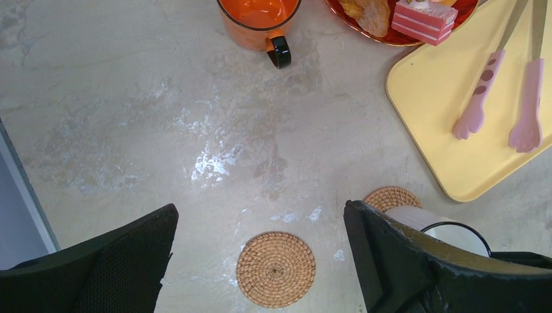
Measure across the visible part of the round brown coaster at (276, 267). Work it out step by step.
Physical size ≈ 10.7 cm
Opposite edges: (236, 270), (314, 270)
Size in the image = 314 − 236 = 78 px
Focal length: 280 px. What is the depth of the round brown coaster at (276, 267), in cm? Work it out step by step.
Depth = focal length × physical size / size in the image = 280 × 10.7 / 78 = 38.4 cm
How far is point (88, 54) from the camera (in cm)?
33.6
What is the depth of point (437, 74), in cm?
37.9
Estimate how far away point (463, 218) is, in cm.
40.4
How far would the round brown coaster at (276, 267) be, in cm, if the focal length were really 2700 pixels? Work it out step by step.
Depth = focal length × physical size / size in the image = 2700 × 10.7 / 78 = 370.4 cm
